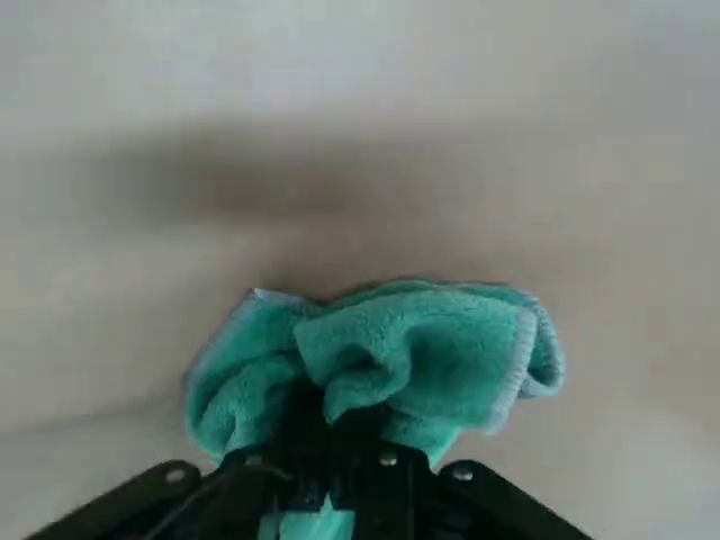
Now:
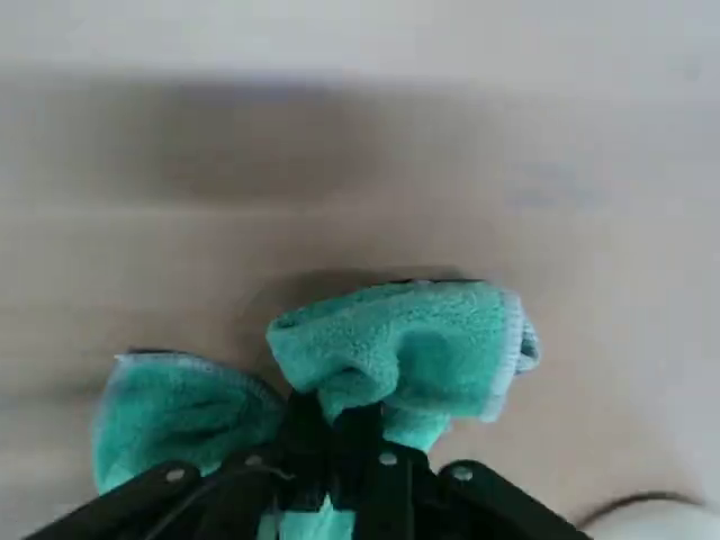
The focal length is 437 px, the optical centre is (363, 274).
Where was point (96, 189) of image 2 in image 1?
[501, 174]
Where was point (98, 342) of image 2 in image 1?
hidden
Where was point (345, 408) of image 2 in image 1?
moved
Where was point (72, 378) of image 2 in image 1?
hidden
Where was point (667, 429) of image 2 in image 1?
out of view
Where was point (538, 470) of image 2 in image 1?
out of view
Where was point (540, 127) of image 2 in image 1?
out of view
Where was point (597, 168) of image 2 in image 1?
out of view
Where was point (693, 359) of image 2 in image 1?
out of view
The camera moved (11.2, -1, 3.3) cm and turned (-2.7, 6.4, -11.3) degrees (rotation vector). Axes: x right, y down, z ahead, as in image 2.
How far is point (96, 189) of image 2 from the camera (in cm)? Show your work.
Same point in image 1: (501, 174)
Lens distortion: small
With the camera's turn undone = (501, 174) rotated by (2.7, -6.4, 11.3) degrees = (469, 179)
Parallax in x = 469 - 96 = 373 px
Pixels from centre = 469 - 363 = 106 px
Depth = (focal length * move right - pixels from centre * move ahead) / parallax = (437 * 11.2 - 106 * 3.3) / 373 = (4894.4 - 349.8) / 373 = 4544.6 / 373 = 12.2 cm
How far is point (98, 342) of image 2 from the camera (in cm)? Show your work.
Same point in image 1: hidden, so can't triangulate
Estimated depth: about 14.2 cm
